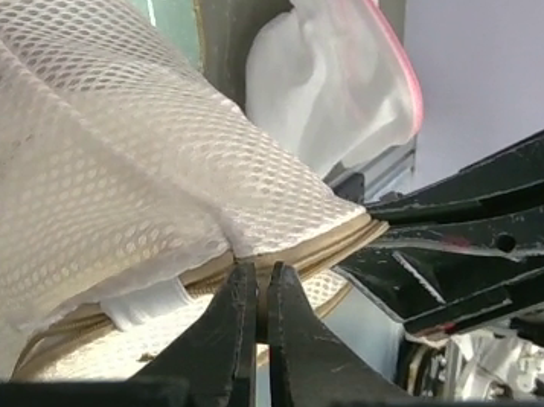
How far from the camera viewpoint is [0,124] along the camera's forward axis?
187mm

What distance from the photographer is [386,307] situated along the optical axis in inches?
10.87

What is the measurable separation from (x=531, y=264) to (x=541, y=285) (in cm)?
1.8

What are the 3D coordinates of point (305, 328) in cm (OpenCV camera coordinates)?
(0.6, 2.1, 10.0)

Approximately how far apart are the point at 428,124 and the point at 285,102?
470 mm

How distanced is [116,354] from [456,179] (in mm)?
159

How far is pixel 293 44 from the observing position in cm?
46.9

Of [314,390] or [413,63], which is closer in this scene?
[314,390]

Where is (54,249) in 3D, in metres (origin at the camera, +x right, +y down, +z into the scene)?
(-0.066, 0.014, 0.179)

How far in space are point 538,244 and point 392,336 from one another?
815 mm

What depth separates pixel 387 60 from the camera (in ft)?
1.50

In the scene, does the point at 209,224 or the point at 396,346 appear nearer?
the point at 209,224

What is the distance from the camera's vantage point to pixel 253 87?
0.47 meters

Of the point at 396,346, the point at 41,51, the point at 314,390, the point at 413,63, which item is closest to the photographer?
the point at 314,390

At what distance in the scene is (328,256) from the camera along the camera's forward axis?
0.636 feet

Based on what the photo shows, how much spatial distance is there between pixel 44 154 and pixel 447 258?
17.6 cm

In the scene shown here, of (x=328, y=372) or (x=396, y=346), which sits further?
(x=396, y=346)

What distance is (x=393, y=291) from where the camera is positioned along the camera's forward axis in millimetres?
280

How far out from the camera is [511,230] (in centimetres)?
24.6

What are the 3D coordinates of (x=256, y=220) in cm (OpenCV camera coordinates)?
(-0.5, 0.5, 17.7)

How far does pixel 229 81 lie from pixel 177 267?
33.9 cm

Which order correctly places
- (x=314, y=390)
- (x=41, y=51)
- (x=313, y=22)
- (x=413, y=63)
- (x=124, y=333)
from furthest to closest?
(x=413, y=63)
(x=313, y=22)
(x=41, y=51)
(x=124, y=333)
(x=314, y=390)

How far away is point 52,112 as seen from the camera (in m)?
0.18
